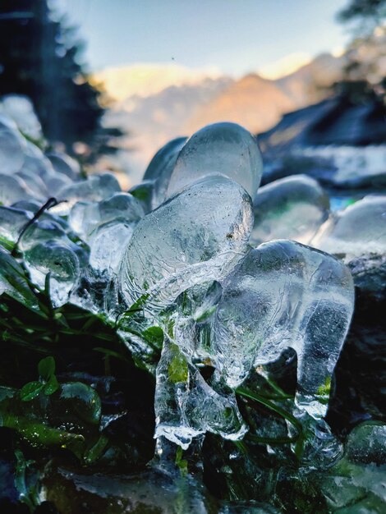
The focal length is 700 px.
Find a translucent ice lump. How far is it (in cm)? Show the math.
Pixel: (284, 316)
Opposite edges: (235, 387), (304, 247)
Size in the image = √((304 - 235)² + (387 - 247)²) = 156 px
Actual size ≈ 6.5 cm
Distance = focal length · actual size / size in the image = 700 · 6.5 / 156 = 29.2 cm
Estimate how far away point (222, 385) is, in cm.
29.4
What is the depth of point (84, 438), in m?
0.277
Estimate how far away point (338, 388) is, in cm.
33.2
